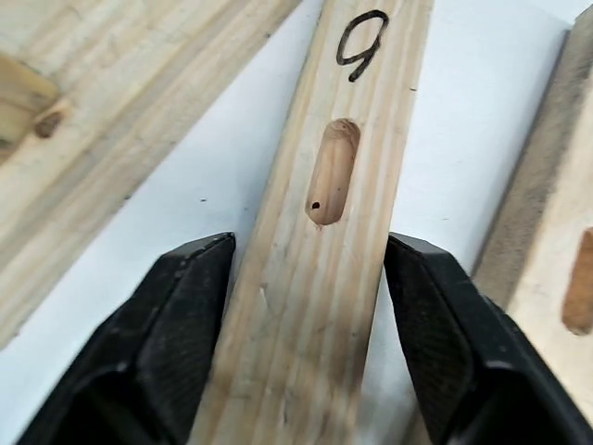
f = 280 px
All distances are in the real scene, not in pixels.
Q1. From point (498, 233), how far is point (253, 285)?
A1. 9.2 cm

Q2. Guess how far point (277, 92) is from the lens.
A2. 11.9 cm

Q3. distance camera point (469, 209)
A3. 10.9 cm

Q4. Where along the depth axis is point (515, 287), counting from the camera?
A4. 8.6 cm

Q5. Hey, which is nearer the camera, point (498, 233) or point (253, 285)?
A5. Point (253, 285)

